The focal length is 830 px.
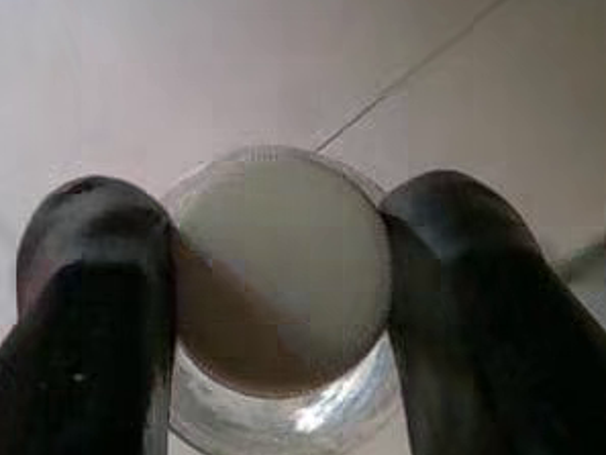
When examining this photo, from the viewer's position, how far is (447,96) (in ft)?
2.098

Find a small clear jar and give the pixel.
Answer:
(278, 307)

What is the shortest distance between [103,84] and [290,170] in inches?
24.31

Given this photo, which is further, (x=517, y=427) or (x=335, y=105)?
(x=335, y=105)

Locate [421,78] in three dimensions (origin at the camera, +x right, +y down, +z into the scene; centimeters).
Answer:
(9.0, -11.5, 64.0)

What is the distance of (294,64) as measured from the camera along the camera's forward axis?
25.68 inches

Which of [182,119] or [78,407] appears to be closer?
[78,407]

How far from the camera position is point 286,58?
0.653 meters

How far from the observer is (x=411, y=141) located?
0.648 metres

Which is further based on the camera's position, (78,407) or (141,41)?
(141,41)

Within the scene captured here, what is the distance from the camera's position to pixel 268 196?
94 millimetres

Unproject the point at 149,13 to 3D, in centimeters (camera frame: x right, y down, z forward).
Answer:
(-12.4, -17.6, 66.4)

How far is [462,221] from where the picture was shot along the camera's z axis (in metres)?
0.087

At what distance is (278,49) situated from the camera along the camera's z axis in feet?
2.141

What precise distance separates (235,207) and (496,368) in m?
0.036

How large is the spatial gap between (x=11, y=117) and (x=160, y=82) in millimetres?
140

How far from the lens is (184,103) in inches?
26.38

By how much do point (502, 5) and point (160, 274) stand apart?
0.593m
